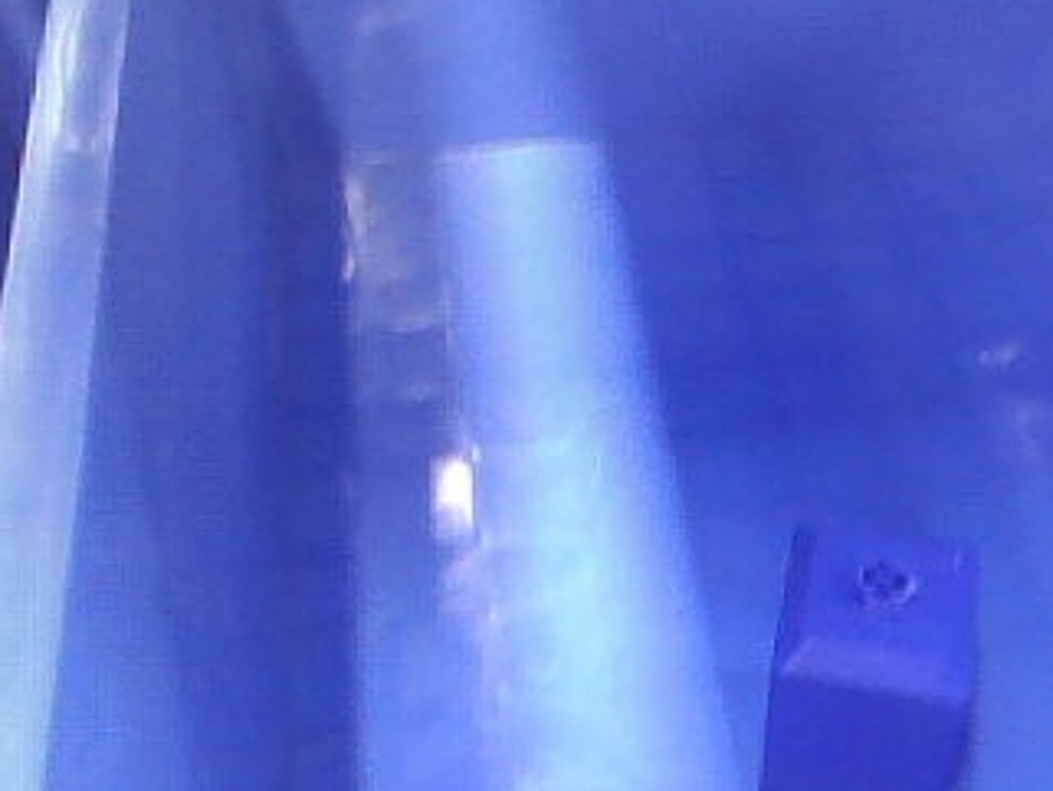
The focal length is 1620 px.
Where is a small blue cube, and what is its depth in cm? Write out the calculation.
Position in the image: (870, 720)
Opposite edges: (771, 672), (976, 695)
Apparent size = sqrt((976 - 771)^2 + (695 - 672)^2) = 206 px
True size: about 4.5 cm
Depth = focal length * true size / apparent size = 1620 * 4.5 / 206 = 35.4 cm
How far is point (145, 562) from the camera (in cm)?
31.2
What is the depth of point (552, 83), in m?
0.577
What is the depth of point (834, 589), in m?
0.370
